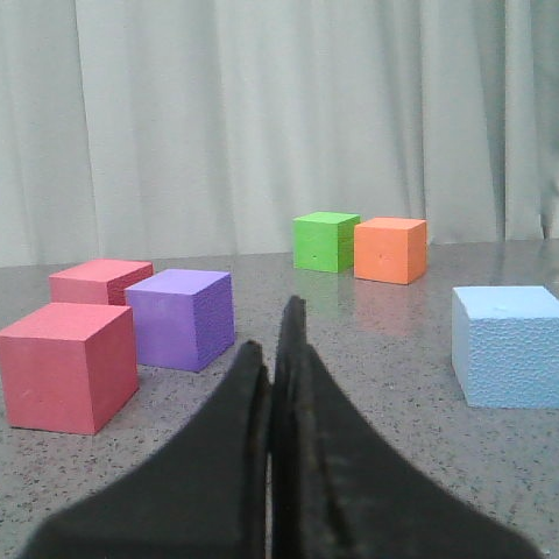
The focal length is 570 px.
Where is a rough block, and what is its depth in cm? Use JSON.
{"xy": [68, 358], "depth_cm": 33.5}
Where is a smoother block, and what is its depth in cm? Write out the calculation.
Location: (324, 233)
Endpoints: (323, 270), (327, 212)
Span in the image = sqrt((327 - 323)^2 + (270 - 212)^2) = 58 px
True span: about 7.1 cm
Depth = focal length * true span / span in the image = 570 * 7.1 / 58 = 69.8 cm
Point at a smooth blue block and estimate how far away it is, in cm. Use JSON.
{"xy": [512, 332], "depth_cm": 34.2}
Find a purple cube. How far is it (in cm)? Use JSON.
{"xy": [184, 320], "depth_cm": 41.5}
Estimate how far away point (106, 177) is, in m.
0.749
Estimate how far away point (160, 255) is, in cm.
78.1
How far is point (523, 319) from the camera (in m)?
0.339
